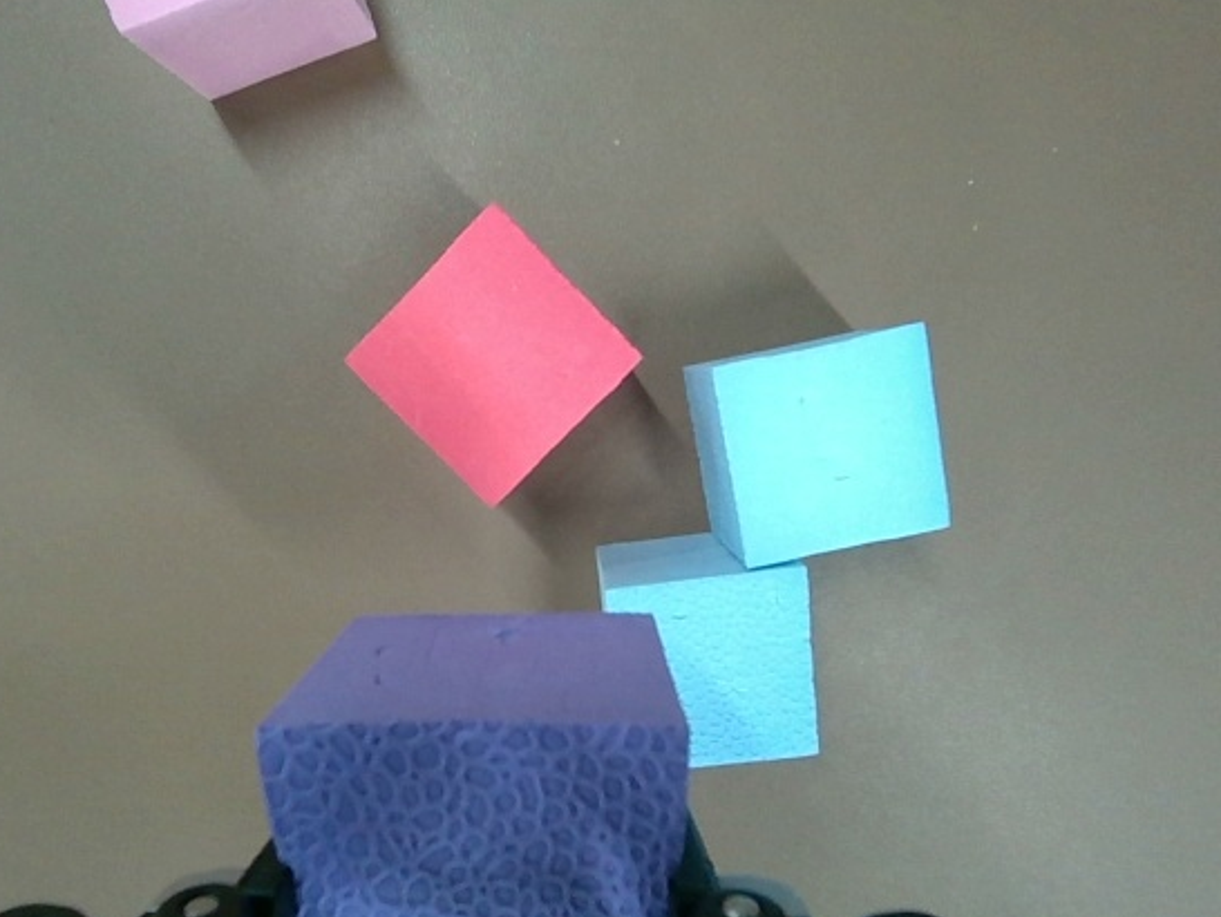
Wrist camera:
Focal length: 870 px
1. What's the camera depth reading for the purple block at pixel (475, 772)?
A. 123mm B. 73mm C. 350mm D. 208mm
A.
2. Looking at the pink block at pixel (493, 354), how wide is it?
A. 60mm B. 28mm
A.
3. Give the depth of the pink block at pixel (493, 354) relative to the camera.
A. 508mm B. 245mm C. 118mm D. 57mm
B.
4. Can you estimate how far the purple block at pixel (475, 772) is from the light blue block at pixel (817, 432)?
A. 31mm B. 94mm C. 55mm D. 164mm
D.
